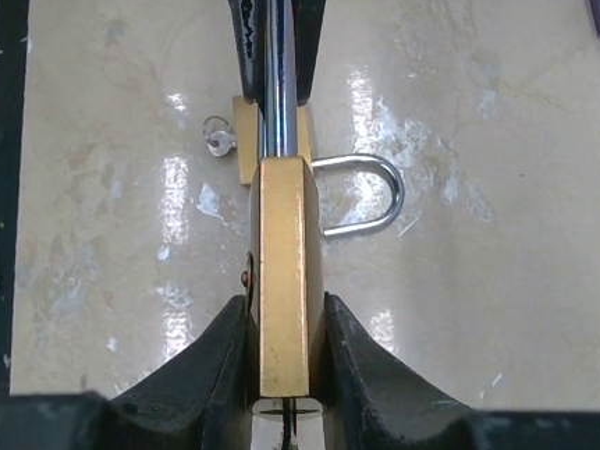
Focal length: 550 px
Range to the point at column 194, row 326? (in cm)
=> Depth: 36.7 centimetres.
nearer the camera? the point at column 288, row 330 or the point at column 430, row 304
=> It looks like the point at column 288, row 330 is nearer.
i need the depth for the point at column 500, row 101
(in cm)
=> Depth: 39.7 centimetres.
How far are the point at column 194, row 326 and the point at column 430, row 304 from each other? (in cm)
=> I get 15.9 centimetres.
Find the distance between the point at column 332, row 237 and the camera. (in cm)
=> 37.8 centimetres or so.
